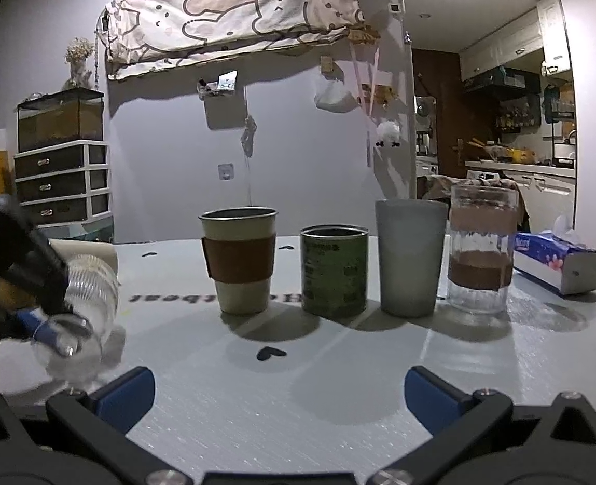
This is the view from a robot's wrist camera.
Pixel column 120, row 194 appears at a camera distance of 137 centimetres.
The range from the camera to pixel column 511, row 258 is 36 centimetres.
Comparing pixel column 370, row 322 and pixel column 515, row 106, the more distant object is pixel column 515, row 106.
